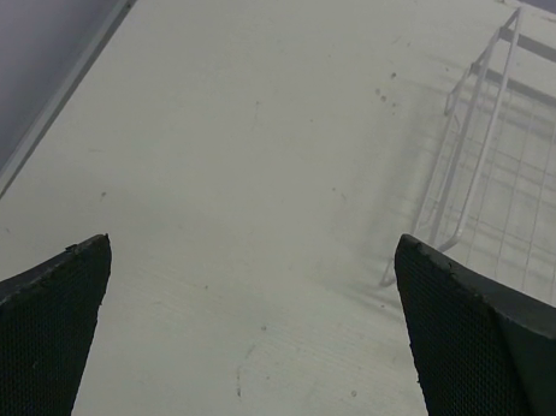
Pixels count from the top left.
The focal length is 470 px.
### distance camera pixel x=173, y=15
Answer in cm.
53.1 centimetres.

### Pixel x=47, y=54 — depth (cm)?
49.1 centimetres.

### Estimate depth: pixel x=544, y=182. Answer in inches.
20.1 inches.

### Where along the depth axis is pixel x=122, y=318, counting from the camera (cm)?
40.0 centimetres.

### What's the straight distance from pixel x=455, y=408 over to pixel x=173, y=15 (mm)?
529 millimetres.

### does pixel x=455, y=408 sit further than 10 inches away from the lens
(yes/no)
No.

